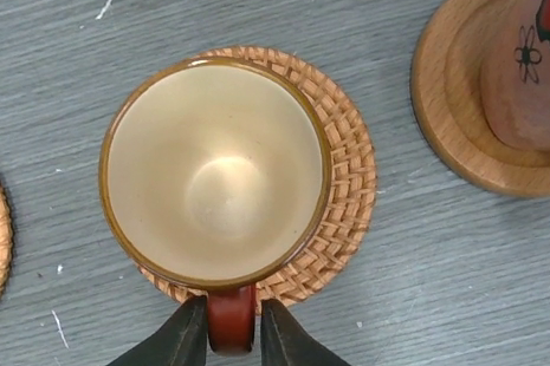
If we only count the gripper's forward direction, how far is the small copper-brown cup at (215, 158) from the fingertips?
Around 2.9 cm

